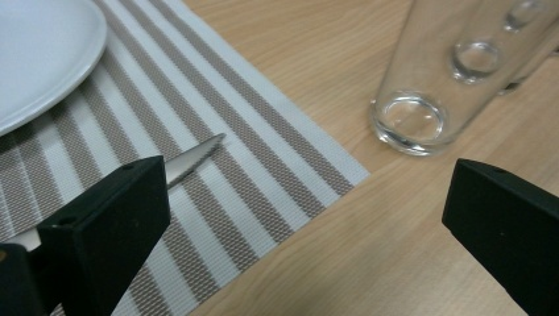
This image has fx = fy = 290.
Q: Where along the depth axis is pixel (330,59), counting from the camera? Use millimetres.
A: 235 millimetres
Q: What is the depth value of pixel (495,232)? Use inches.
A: 2.8 inches
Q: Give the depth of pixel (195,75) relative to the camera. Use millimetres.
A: 216 millimetres
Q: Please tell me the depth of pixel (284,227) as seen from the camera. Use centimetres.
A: 15.2 centimetres
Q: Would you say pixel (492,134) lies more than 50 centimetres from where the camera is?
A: no
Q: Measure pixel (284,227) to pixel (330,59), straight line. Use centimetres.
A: 15.0 centimetres
